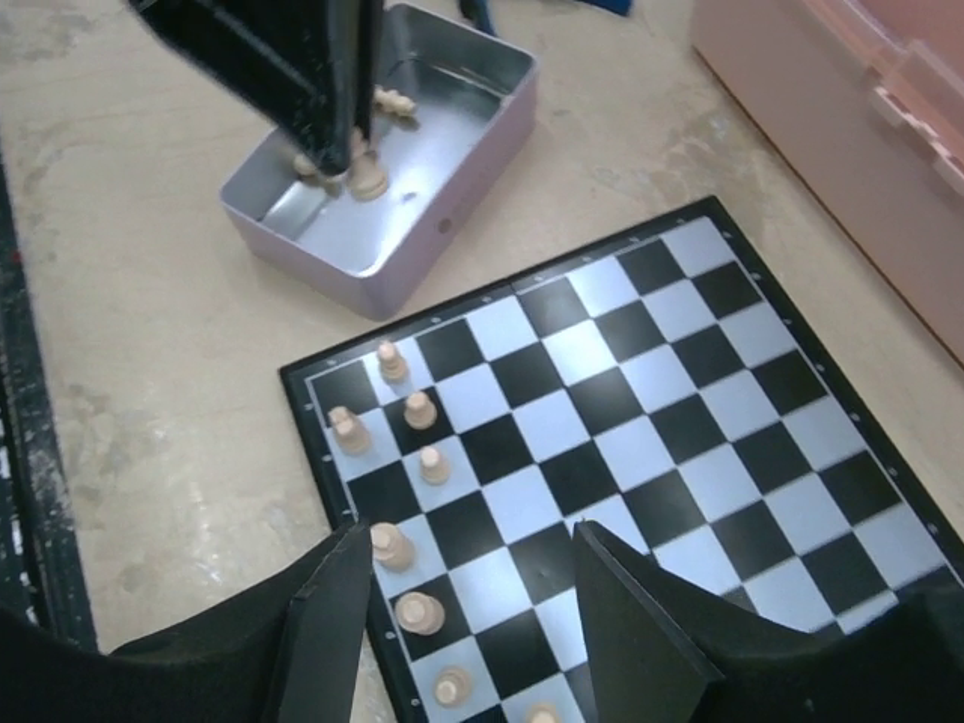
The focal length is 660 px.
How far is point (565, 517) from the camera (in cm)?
33.1
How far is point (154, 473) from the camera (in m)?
0.366
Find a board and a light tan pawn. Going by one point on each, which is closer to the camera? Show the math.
Board: pixel (633, 383), depth ≈ 35.8 cm
Light tan pawn: pixel (420, 610), depth ≈ 29.8 cm
Depths: 29.8 < 35.8
Answer: light tan pawn
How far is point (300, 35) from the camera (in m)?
0.188
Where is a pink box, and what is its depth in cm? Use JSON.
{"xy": [925, 101], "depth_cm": 30.2}
